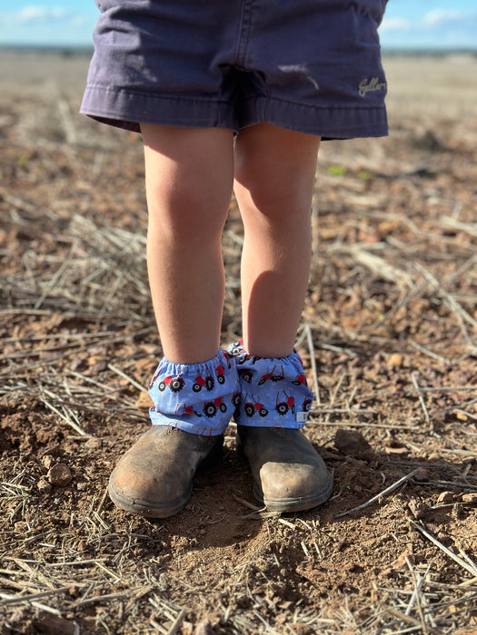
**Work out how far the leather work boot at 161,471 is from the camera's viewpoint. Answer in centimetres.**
Roughly 83.5 cm from the viewpoint.

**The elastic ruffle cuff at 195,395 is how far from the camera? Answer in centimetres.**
Somewhere near 85.8 cm.

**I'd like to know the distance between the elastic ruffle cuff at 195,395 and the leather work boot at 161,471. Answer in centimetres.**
I get 7.3 cm.

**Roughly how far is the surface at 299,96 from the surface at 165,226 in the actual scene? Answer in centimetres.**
Close to 15.2 cm.

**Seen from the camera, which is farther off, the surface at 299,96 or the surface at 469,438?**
I think the surface at 469,438.

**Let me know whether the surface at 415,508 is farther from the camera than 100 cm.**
no

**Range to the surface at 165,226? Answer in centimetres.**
I'd estimate 80.6 cm.

